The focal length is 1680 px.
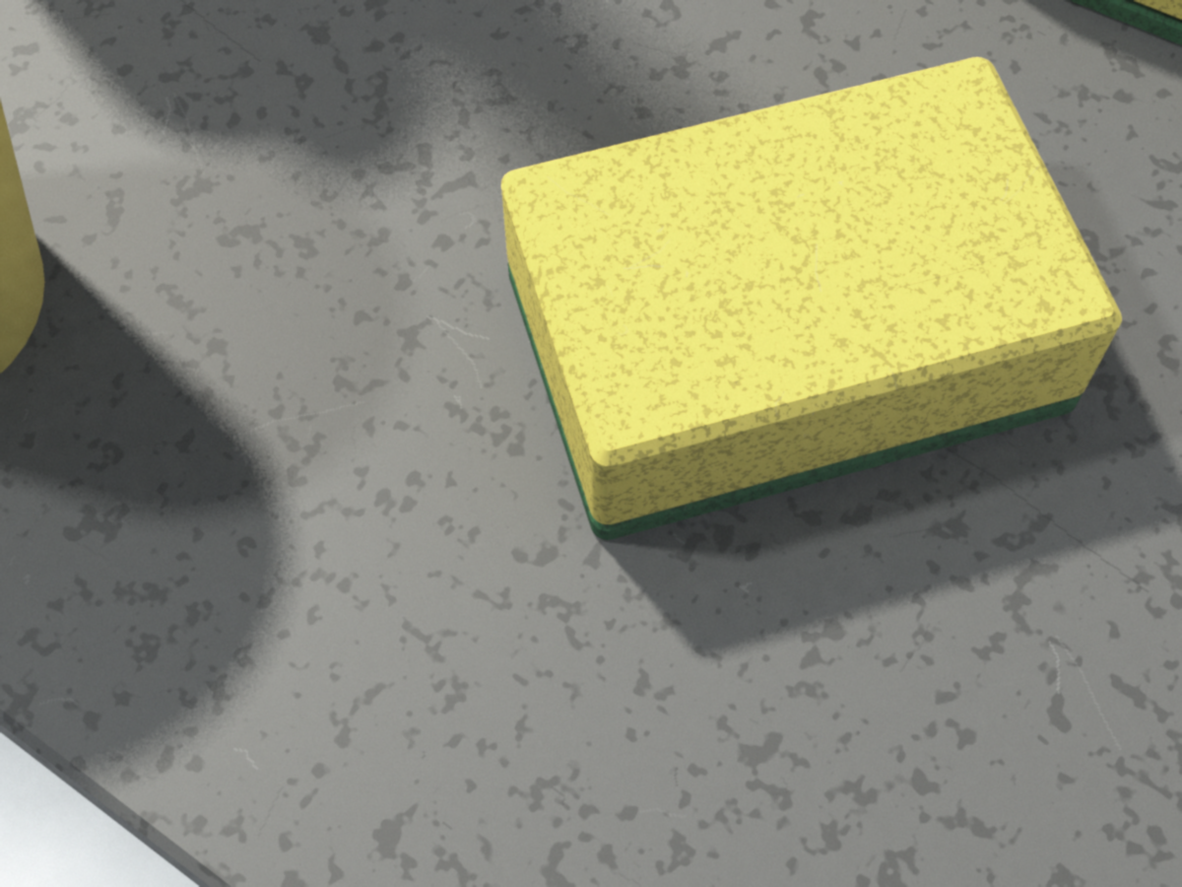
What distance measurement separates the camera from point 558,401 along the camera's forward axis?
0.308m

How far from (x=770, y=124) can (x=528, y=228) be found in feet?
0.164

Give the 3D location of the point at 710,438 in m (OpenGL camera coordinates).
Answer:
(0.020, 0.001, -0.284)

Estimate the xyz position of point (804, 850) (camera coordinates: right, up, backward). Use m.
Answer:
(0.036, -0.069, -0.285)

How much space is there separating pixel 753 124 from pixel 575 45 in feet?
0.219

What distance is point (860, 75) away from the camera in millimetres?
359

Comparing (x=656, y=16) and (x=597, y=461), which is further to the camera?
(x=656, y=16)

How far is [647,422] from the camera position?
0.930 ft

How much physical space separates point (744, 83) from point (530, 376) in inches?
3.31

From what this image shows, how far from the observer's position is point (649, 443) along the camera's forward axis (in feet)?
0.926

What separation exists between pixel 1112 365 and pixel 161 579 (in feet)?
0.608

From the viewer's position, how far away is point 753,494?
1.019 ft

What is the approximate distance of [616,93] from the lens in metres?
0.357

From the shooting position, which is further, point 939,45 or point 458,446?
point 939,45

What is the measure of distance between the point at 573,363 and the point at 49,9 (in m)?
0.161

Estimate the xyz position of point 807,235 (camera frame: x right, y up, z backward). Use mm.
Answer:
(39, 37, -300)

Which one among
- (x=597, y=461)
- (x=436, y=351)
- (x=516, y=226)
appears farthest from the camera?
(x=436, y=351)

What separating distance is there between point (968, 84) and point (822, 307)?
0.188 feet

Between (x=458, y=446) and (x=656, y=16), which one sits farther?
(x=656, y=16)

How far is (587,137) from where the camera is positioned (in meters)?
0.352

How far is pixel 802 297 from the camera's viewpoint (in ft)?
0.967

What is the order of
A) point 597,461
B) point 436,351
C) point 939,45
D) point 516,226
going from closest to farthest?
point 597,461 → point 516,226 → point 436,351 → point 939,45

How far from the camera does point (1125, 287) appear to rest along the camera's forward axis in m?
0.335
